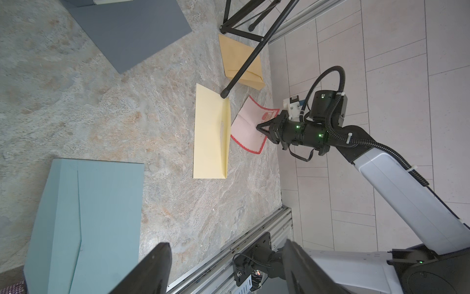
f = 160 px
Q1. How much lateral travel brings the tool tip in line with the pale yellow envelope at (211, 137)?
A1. 4 cm to the left

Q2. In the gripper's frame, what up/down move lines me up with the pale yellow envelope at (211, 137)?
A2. 7 cm down

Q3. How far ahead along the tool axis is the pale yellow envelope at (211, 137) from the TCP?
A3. 34 cm

